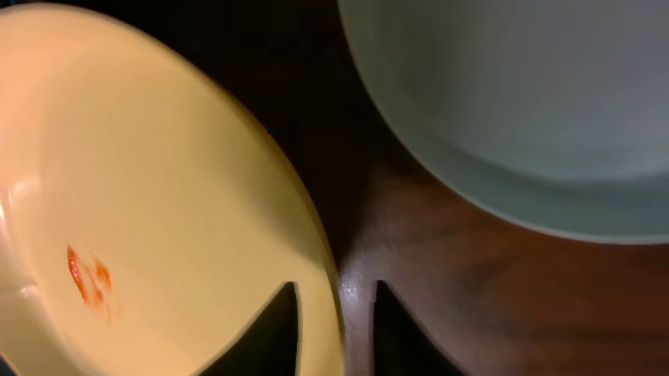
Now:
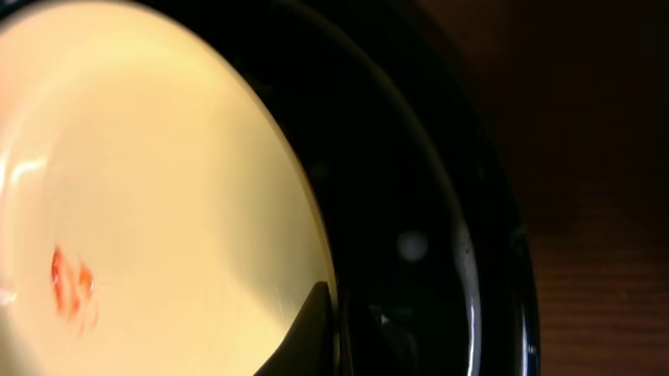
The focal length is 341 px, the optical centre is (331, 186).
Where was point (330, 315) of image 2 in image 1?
on the gripper
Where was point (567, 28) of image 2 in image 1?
out of view
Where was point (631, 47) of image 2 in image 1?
out of view
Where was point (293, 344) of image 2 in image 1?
on the gripper
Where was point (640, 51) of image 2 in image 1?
out of view
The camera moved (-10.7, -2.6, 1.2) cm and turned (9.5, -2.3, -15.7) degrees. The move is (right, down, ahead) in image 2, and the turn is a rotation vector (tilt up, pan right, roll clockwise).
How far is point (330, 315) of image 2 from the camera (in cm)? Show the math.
Same point in image 1: it moves with the camera, so can't triangulate
Depth by eye ≈ 7.9 cm
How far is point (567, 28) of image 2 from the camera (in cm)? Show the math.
Same point in image 1: out of view, so can't triangulate
Depth by eye ≈ 12.7 cm
